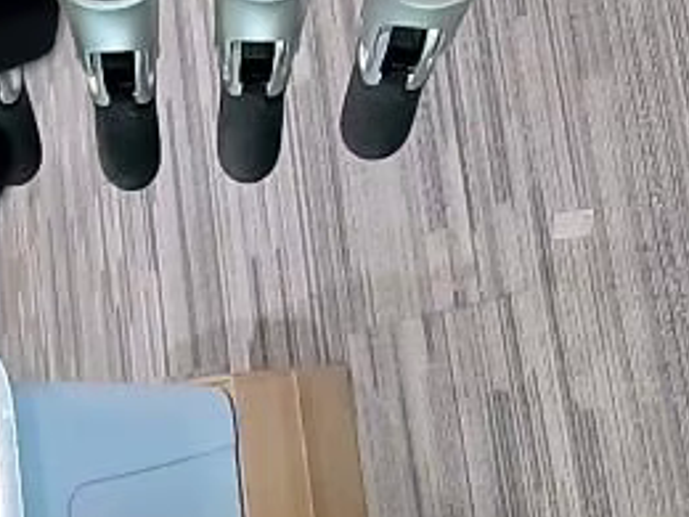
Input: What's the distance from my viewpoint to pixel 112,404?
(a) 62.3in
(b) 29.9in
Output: b
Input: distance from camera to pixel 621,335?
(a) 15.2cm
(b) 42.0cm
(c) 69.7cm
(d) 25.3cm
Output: c
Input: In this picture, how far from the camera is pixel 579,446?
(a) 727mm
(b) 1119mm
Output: a
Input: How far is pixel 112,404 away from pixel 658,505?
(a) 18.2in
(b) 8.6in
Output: a
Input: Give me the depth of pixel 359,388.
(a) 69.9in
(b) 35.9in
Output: b
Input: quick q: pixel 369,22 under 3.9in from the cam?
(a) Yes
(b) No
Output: b
